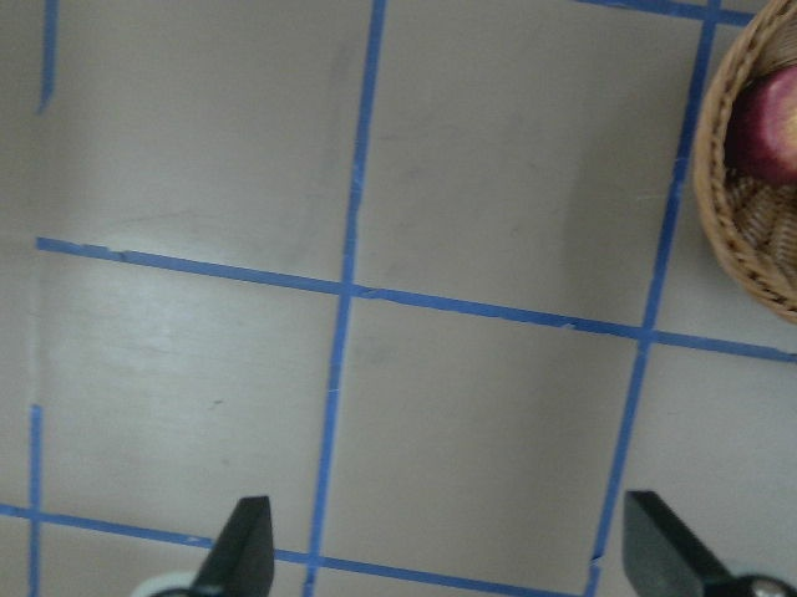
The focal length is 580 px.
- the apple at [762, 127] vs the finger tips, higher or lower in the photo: higher
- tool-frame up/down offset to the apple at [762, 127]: 14.9 centimetres up
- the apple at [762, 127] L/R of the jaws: right
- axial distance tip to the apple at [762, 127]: 24.5 centimetres
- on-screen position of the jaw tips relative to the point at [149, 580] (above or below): above
